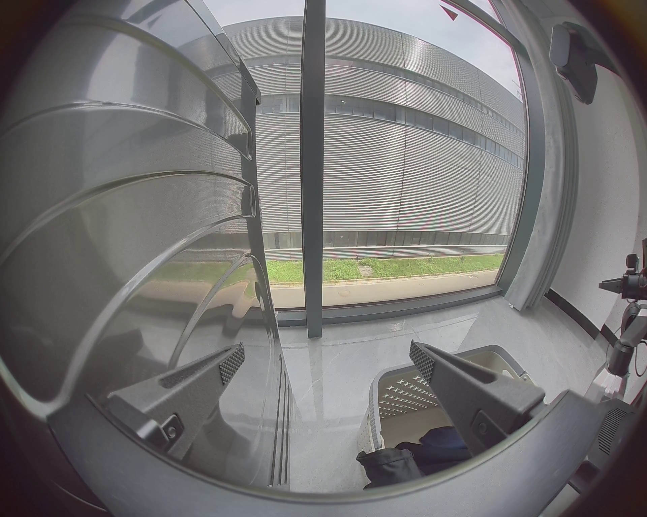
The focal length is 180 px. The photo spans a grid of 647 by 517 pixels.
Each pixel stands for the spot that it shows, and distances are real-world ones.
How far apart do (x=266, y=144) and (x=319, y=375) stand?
0.90 m

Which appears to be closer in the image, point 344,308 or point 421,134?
point 421,134

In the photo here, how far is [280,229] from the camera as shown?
70.5 cm

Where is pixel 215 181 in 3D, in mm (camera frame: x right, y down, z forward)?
(-97, -69, 134)

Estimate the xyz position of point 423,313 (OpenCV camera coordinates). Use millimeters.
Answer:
(588, 323, 919)

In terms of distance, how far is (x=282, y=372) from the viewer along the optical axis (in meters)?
0.41

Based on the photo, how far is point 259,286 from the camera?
0.28 metres

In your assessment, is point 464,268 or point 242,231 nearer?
point 242,231

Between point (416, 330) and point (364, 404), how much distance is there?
1.566 feet

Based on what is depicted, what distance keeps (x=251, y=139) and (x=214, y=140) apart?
0.397ft

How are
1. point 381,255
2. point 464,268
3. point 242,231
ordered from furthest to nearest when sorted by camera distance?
point 464,268 > point 381,255 > point 242,231

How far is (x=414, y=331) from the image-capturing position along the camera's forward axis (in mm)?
796

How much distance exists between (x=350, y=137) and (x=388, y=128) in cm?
17.3

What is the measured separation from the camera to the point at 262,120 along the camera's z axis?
0.52 m

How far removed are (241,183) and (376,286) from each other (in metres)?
0.85

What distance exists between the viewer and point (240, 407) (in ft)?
0.48

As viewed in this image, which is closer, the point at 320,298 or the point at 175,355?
the point at 175,355

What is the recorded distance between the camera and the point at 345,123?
575 mm

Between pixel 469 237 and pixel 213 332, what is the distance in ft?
4.03

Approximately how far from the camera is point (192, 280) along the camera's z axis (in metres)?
0.11

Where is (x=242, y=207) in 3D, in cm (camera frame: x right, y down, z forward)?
(-10.3, -6.5, 20.8)

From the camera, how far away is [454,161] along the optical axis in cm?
66.6

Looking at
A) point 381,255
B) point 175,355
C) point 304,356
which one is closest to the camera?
point 175,355
